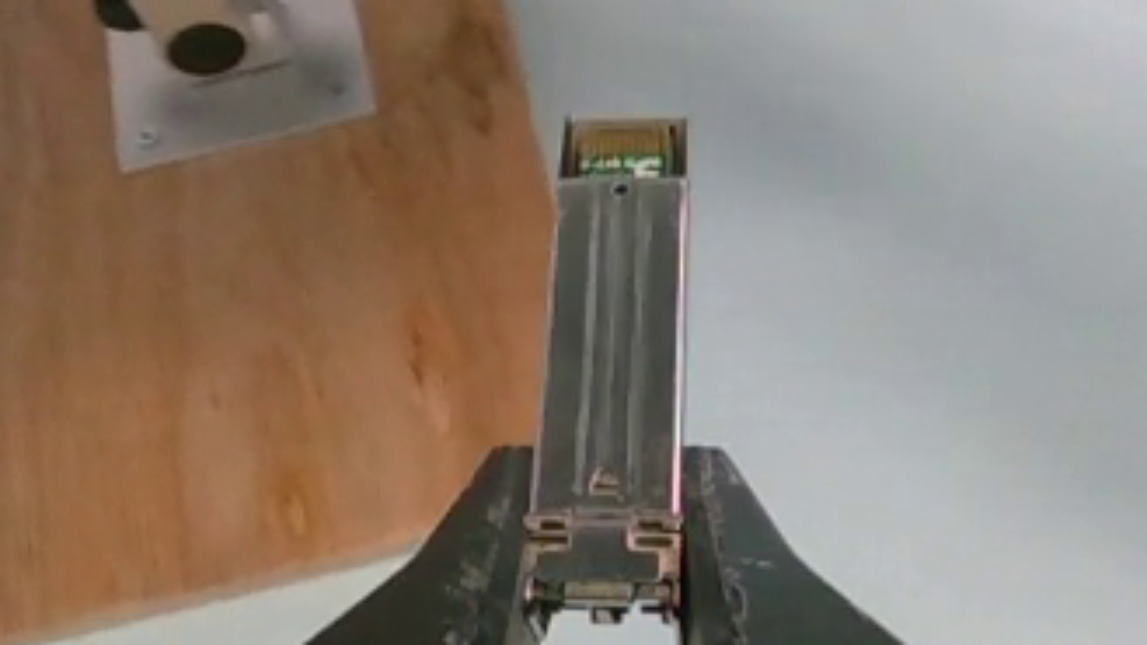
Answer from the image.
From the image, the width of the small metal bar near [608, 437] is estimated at 1.3 centimetres.
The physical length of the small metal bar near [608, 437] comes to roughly 5.1 centimetres.
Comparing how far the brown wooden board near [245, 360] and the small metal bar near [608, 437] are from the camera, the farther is the brown wooden board.
